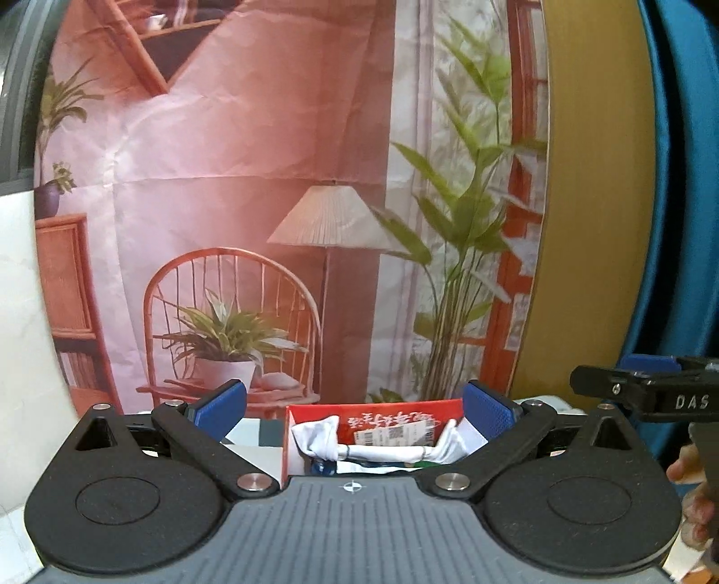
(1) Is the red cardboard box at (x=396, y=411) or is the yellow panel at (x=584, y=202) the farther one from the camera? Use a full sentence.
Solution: Checking the red cardboard box at (x=396, y=411) against the yellow panel at (x=584, y=202), the farther from the camera turns out to be the yellow panel.
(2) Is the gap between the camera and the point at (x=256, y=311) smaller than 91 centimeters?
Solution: yes
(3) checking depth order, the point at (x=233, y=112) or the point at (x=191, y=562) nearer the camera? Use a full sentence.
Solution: From the camera's viewpoint, the closer of the point at (x=233, y=112) and the point at (x=191, y=562) is the point at (x=191, y=562).
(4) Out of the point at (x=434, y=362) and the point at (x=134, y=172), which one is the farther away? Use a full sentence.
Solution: Given the point at (x=434, y=362) and the point at (x=134, y=172), the farther one from the lens is the point at (x=434, y=362).
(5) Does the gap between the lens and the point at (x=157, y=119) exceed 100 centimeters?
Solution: no
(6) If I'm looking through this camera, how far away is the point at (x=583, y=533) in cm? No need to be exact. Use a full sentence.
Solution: Judging by eye, the point at (x=583, y=533) is 4 centimeters from the camera.
